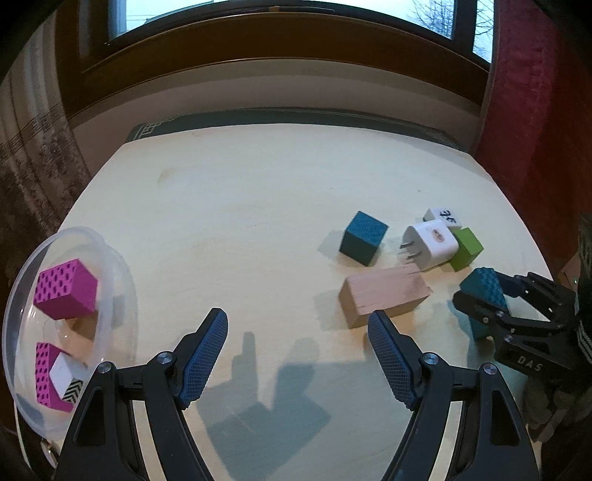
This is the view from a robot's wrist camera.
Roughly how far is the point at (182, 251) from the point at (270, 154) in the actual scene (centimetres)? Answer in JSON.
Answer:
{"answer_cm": 17.8}
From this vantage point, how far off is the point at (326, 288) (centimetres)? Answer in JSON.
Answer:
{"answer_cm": 17.2}
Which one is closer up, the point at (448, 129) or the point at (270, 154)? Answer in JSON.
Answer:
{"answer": "point at (270, 154)"}
